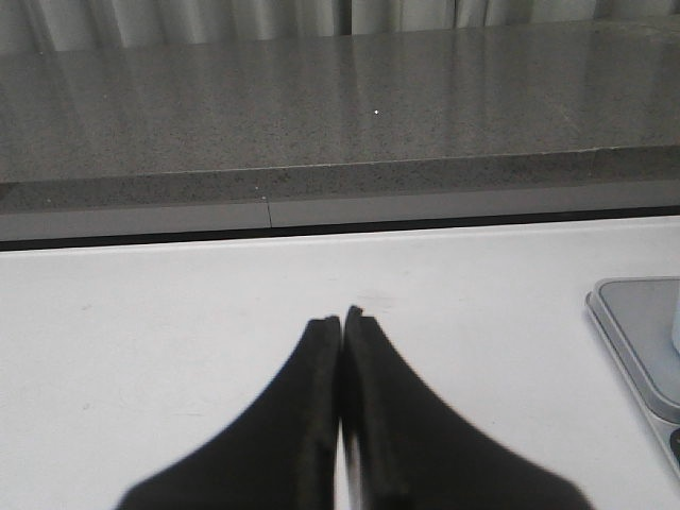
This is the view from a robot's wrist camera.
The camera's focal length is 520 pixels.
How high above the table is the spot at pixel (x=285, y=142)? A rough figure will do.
94 millimeters
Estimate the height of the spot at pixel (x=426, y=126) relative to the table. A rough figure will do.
95 millimeters
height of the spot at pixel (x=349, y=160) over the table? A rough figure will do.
95 millimeters
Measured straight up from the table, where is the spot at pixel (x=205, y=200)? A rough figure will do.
56 millimeters
